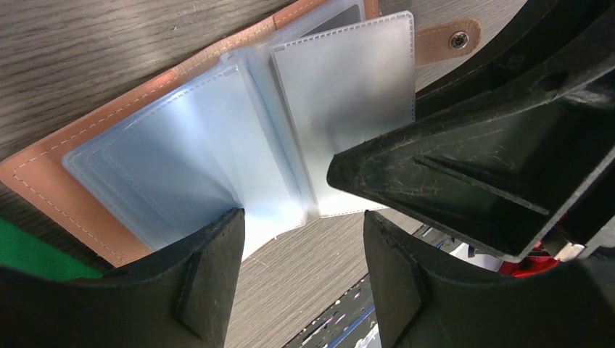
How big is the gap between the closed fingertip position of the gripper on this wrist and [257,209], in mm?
24

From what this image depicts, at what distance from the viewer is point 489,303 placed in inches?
1.88

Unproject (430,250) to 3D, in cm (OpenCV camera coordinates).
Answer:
(3.6, 2.2, 9.2)

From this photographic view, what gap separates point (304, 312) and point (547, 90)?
0.704 feet

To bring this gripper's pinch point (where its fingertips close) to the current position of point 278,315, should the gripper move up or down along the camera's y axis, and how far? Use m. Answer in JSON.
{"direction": "down", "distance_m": 0.082}

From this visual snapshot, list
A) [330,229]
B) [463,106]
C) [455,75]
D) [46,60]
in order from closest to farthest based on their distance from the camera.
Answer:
[46,60] → [463,106] → [455,75] → [330,229]

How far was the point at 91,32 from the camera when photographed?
0.091 metres

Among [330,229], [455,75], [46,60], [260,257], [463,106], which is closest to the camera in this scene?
[46,60]

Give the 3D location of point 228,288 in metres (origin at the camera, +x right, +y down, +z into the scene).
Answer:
(-0.030, 0.042, 0.118)

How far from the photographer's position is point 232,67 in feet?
0.382

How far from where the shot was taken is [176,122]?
112 millimetres

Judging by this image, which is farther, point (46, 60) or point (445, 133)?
point (445, 133)

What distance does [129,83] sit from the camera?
0.103 meters

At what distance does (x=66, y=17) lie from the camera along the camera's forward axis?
0.086 metres

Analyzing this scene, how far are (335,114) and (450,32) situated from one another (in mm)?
86

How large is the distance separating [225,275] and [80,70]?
0.081 m

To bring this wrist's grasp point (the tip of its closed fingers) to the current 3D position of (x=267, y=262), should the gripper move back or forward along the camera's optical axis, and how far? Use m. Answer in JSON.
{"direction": "forward", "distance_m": 0.039}

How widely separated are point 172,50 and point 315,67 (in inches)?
2.08

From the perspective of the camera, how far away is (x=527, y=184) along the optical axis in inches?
4.52

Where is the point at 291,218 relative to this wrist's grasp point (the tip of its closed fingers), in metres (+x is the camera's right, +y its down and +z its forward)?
(-0.007, 0.006, 0.027)

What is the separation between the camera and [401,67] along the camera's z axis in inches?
4.82

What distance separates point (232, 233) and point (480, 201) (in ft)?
0.324

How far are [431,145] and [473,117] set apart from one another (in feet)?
0.054

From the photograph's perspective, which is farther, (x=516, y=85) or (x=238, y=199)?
(x=238, y=199)

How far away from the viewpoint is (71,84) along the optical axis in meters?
0.093

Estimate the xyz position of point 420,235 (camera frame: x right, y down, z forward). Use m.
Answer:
(0.121, 0.064, 0.334)

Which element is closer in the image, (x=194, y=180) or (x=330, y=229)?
(x=194, y=180)
